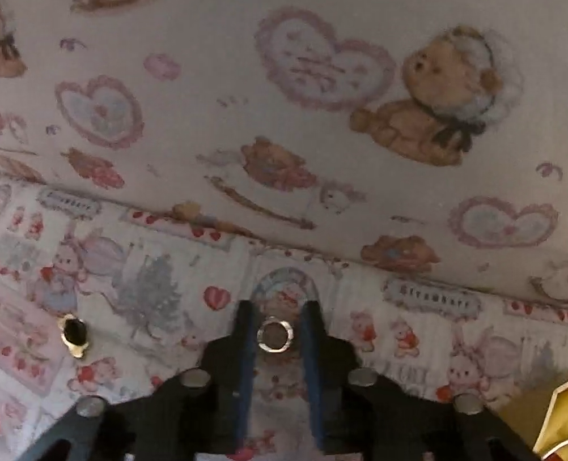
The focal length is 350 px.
Question: Which of the two, the surface at (521, 11) or the surface at (321, 137), is further from the camera?
Answer: The surface at (321, 137)

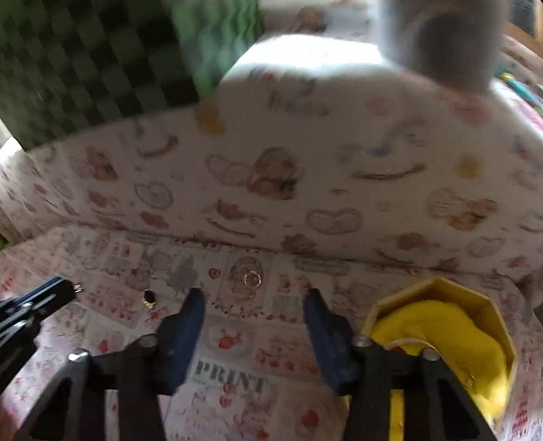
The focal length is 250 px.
Question: Which of the two, the surface at (260, 50) or the surface at (460, 242), is further from the camera?
Answer: The surface at (460, 242)

